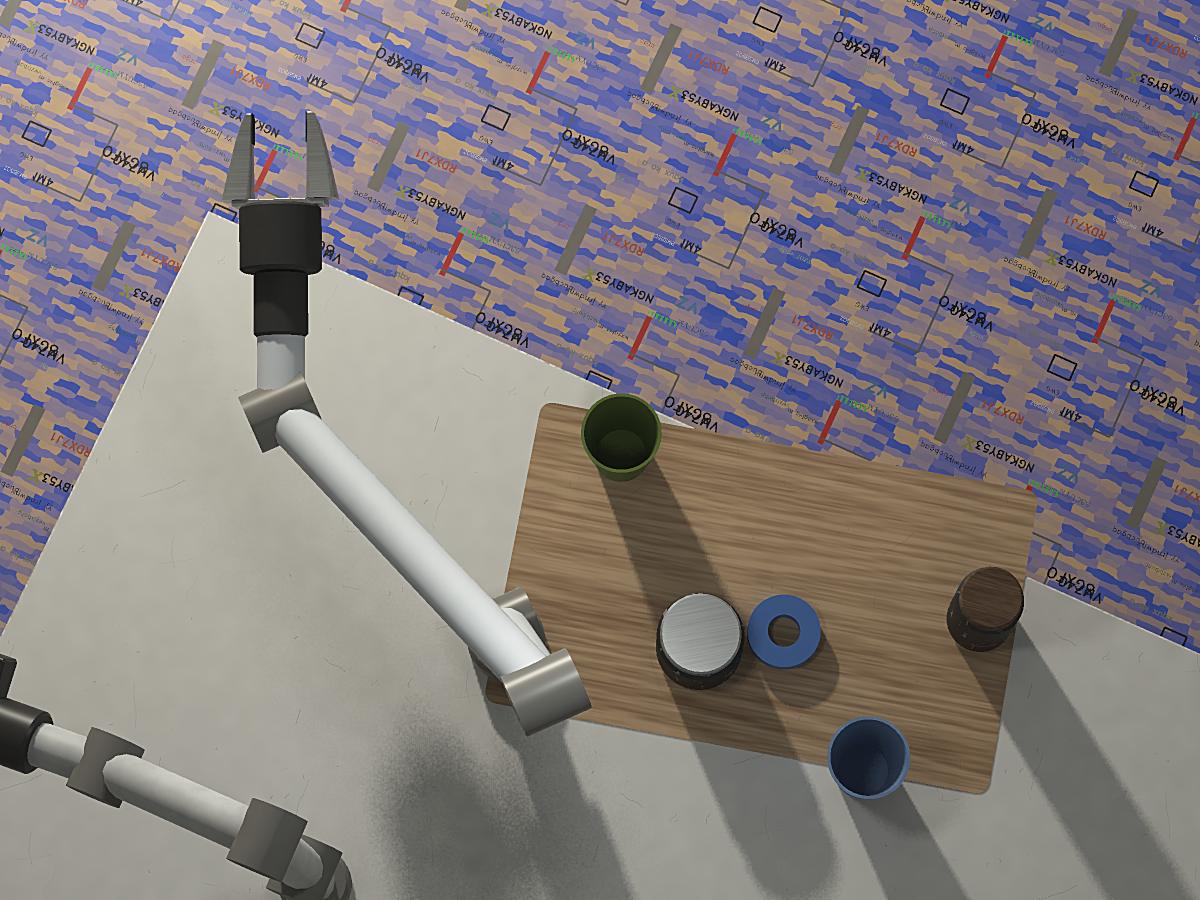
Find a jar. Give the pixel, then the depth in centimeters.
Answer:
(699, 641), 398.8 centimeters

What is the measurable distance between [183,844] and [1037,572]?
1.221m

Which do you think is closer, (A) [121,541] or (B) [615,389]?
(A) [121,541]

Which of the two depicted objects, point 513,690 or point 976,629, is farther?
point 976,629

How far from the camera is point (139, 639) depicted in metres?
4.090

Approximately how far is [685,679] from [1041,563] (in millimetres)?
922

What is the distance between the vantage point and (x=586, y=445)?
4.014 meters

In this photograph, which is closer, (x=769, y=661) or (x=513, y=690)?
(x=513, y=690)

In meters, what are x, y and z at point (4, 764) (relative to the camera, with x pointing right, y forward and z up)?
(-0.548, 3.817, -0.289)

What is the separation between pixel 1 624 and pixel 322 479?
3.633 feet

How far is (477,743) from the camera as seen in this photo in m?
4.069

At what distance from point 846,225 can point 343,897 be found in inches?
49.44

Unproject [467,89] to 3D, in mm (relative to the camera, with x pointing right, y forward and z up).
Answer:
(-158, 4936, 429)

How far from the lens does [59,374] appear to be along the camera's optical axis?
4.873m

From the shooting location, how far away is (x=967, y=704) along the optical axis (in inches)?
160.33

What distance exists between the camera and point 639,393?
4.865 metres

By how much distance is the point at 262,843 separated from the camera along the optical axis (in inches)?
143.59

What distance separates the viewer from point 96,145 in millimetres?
4925
